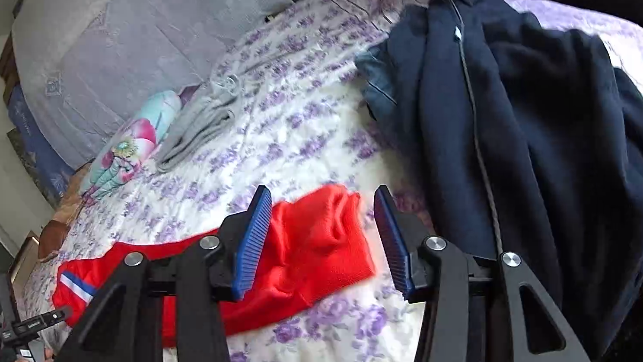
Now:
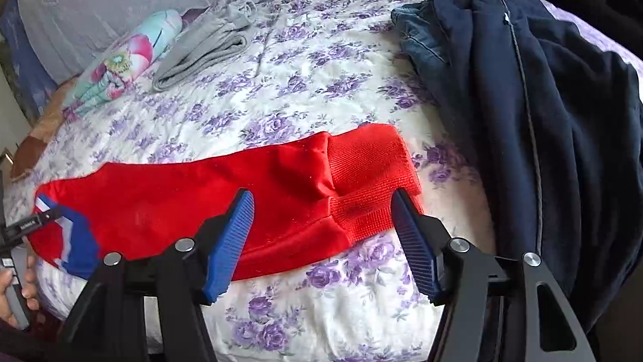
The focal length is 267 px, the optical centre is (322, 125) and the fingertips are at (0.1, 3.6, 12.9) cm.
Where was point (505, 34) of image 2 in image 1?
[454, 52]
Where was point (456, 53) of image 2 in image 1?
[402, 91]
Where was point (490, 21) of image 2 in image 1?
[440, 43]
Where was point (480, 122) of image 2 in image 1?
[426, 162]
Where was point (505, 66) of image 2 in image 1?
[451, 91]
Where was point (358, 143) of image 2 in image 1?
[317, 205]
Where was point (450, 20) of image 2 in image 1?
[400, 54]
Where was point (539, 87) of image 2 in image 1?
[486, 105]
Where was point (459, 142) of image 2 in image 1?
[416, 187]
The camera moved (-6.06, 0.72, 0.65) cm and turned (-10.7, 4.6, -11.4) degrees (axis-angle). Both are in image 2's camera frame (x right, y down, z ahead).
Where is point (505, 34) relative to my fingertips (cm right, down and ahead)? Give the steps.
In image 1: (454, 52)
Lens distortion: too large to triangulate
Depth ≈ 19.7 cm
Right of the camera ≈ 17.2 cm
Down from the camera ≈ -8.6 cm
Offset = (right, down, depth) - fingertips = (17.2, -8.6, 19.7) - (0.1, 3.6, 12.9) = (17.1, -12.2, 6.8) cm
Between the fingers? no
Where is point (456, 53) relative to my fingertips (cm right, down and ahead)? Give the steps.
In image 1: (402, 91)
Lens distortion: too large to triangulate
Depth ≈ 21.2 cm
Right of the camera ≈ 12.0 cm
Down from the camera ≈ -6.4 cm
Offset = (right, down, depth) - fingertips = (12.0, -6.4, 21.2) - (0.1, 3.6, 12.9) = (11.9, -10.0, 8.3) cm
Between the fingers? no
